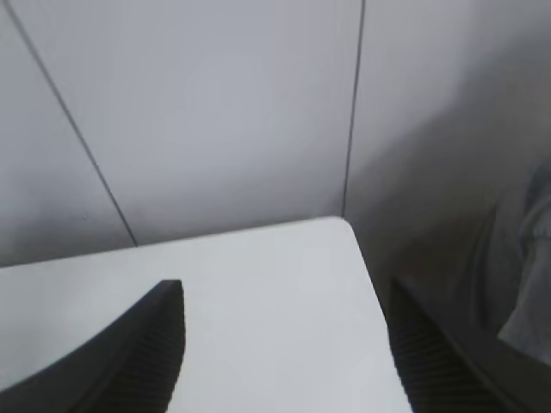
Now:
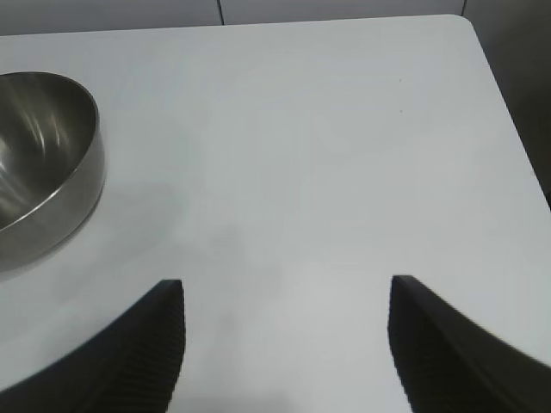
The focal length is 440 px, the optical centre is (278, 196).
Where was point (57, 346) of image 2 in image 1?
out of view
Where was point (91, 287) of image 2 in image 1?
out of view
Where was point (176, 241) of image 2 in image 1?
out of view
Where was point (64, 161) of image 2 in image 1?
out of view
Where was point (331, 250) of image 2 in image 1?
out of view
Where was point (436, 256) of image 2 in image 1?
out of view
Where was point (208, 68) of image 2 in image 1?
[94, 309]
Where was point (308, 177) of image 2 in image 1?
out of view
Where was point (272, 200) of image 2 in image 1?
out of view
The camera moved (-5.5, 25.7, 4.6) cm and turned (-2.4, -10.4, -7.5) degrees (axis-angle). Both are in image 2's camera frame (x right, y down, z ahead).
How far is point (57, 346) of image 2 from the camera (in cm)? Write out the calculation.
Match in image 1: out of view, so can't triangulate
Depth ≈ 32.3 cm
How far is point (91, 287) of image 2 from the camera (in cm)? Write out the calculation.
Match in image 1: out of view, so can't triangulate
Depth ≈ 35.5 cm
